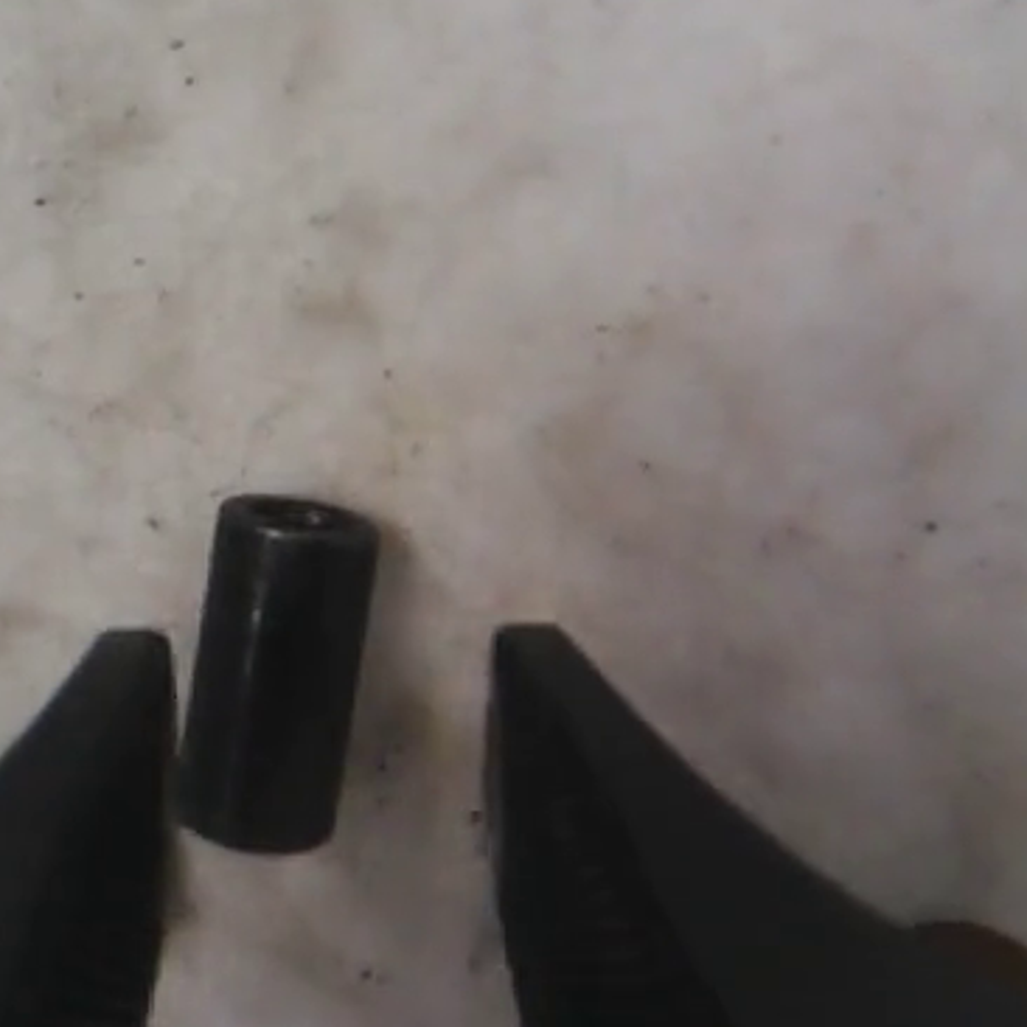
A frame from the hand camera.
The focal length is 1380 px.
For my lab report, what is the width of the black sleeve (centimeters)? Number only.
1.7
longest dimension the black sleeve
(Unit: centimeters) Number only.
3.6
What's the distance from my viewpoint to the black sleeve (centimeters)? Number only.
14.1
